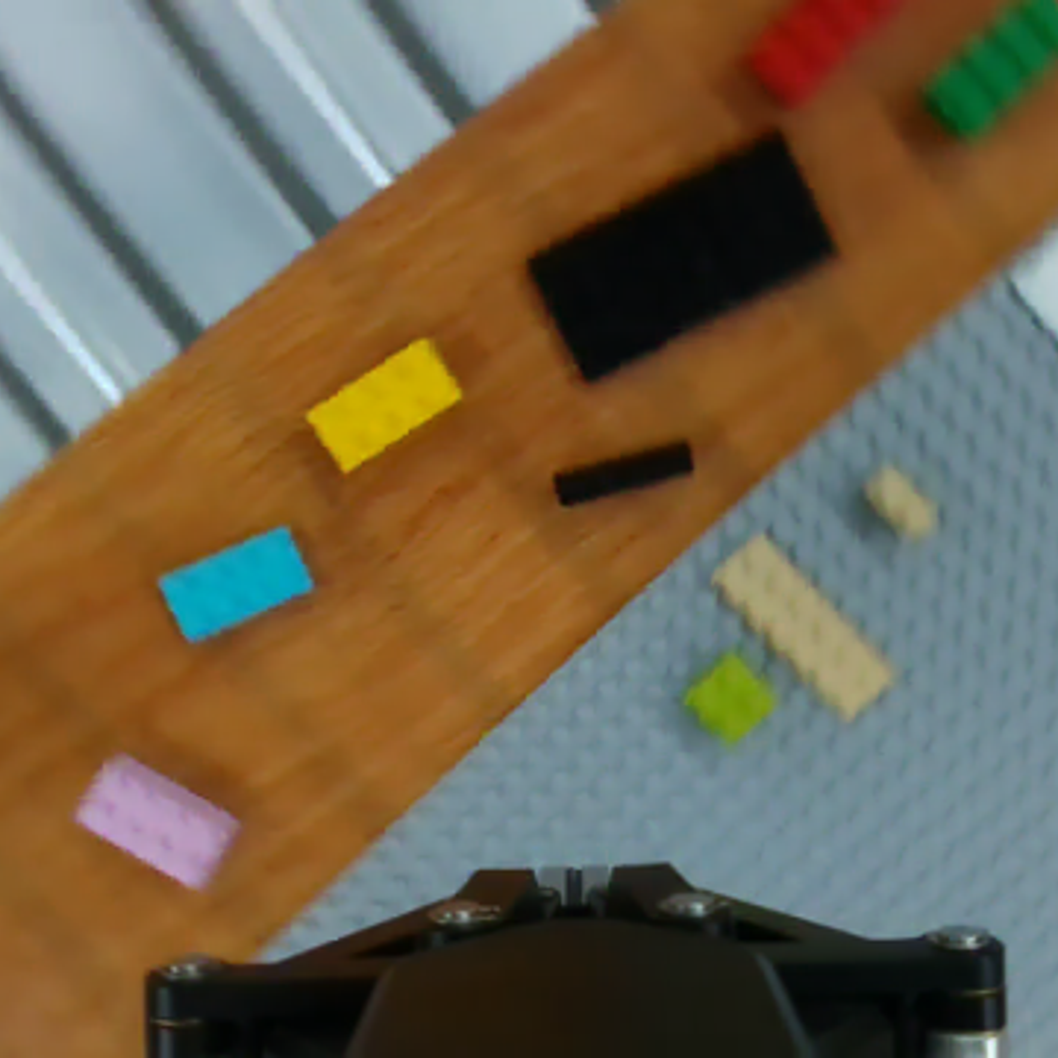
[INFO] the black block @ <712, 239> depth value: 0.30 meters.
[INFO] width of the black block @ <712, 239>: 0.03 meters.
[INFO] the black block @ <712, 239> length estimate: 0.06 meters.
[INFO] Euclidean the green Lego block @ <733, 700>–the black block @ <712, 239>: 0.11 meters.
